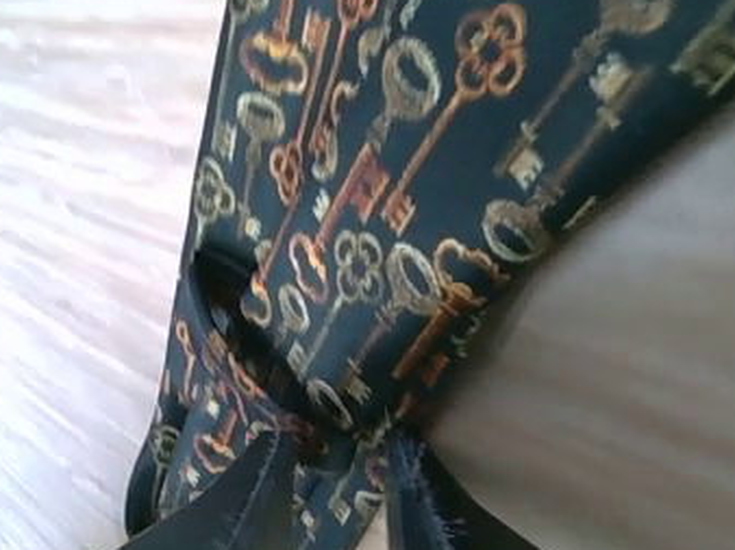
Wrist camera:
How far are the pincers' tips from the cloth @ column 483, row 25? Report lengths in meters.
approx. 0.077 m

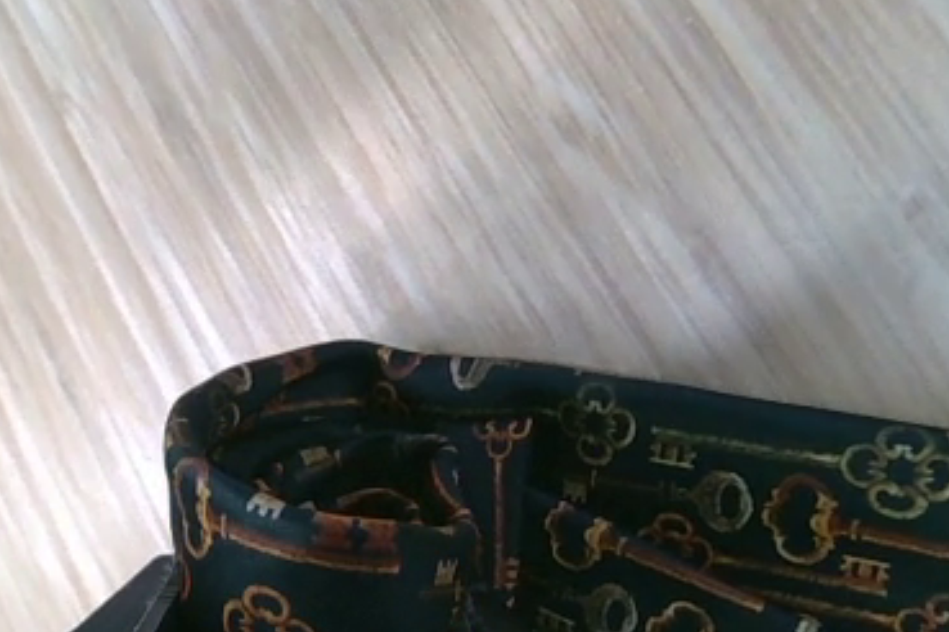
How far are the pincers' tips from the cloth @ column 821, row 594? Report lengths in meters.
approx. 0.069 m

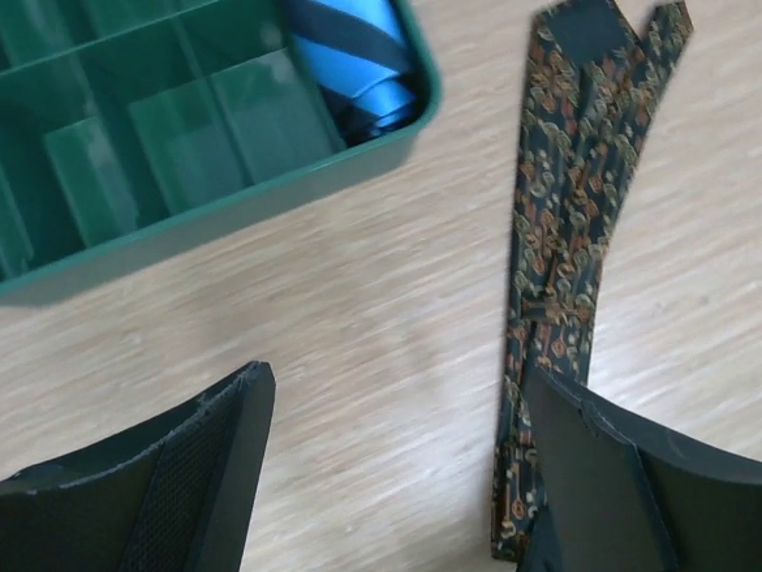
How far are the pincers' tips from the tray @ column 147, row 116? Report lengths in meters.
approx. 0.304 m

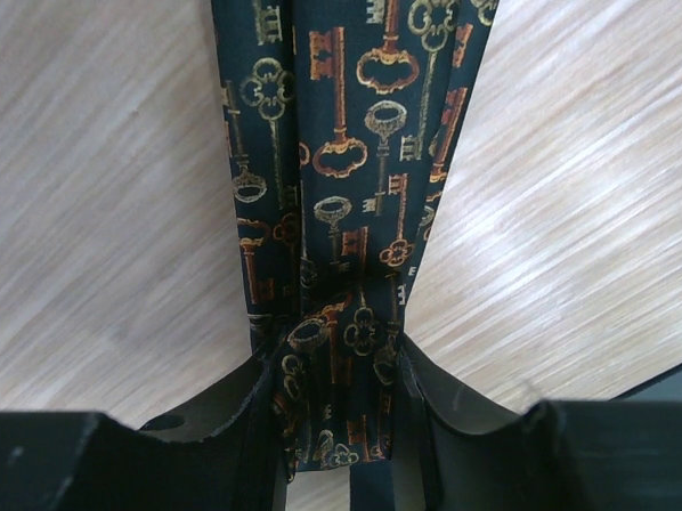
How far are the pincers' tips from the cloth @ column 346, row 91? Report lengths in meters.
approx. 0.082 m

